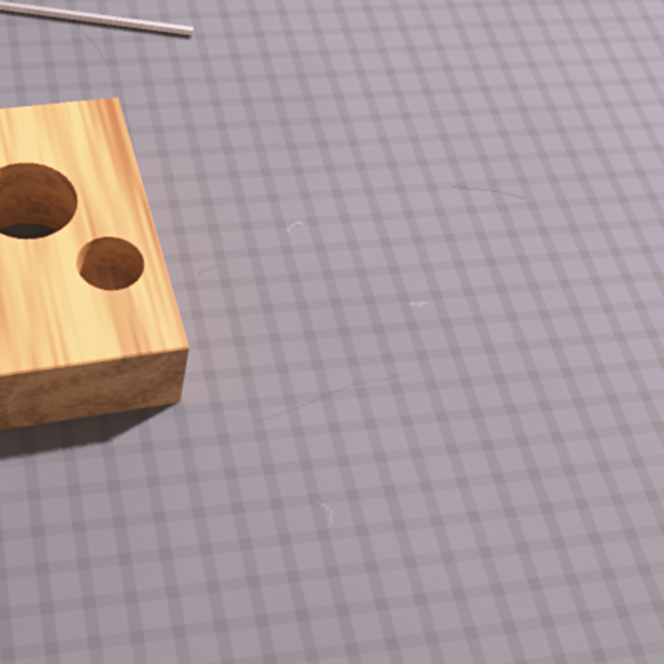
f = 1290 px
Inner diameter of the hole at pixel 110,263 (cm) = 2
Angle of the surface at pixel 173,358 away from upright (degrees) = 0
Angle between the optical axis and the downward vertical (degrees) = 37
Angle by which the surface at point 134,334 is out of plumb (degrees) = 90
